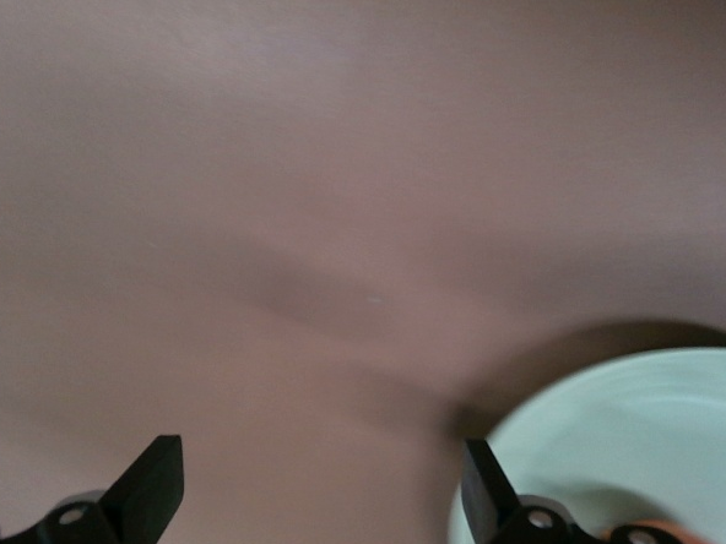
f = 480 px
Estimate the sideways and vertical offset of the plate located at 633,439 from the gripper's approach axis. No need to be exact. Go 16 centimeters to the right and 4 centimeters down.
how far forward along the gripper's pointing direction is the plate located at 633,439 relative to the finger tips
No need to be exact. 8 centimeters or so.
